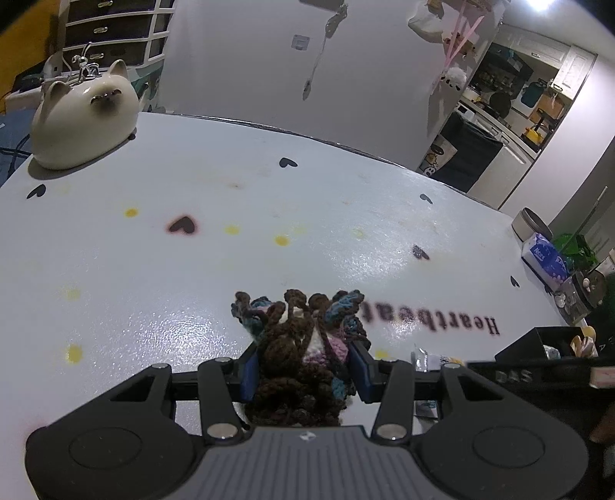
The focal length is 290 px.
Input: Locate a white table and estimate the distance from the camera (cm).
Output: (191, 269), 23.7 centimetres
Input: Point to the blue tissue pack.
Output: (543, 262)
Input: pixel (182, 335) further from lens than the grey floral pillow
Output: I don't see a grey floral pillow.
